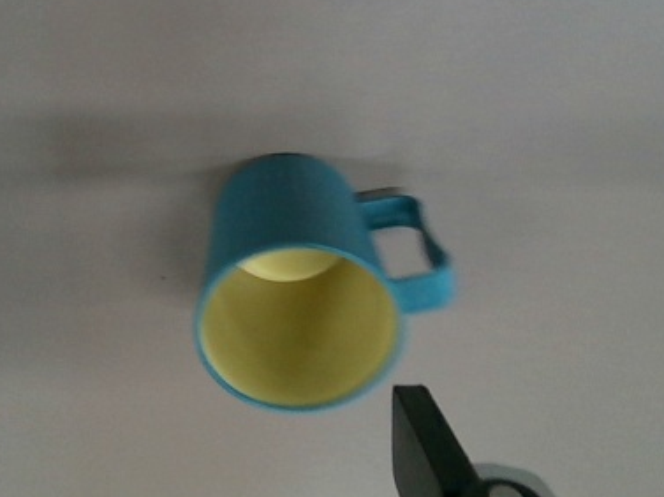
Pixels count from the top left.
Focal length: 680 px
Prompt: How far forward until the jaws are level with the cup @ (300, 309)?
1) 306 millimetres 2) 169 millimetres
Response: 2)

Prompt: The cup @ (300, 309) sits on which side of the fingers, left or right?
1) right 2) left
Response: 1)

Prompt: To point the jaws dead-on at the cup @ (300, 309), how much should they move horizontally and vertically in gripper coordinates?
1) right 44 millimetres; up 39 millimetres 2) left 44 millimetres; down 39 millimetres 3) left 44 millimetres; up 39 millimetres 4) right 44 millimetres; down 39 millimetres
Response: 4)

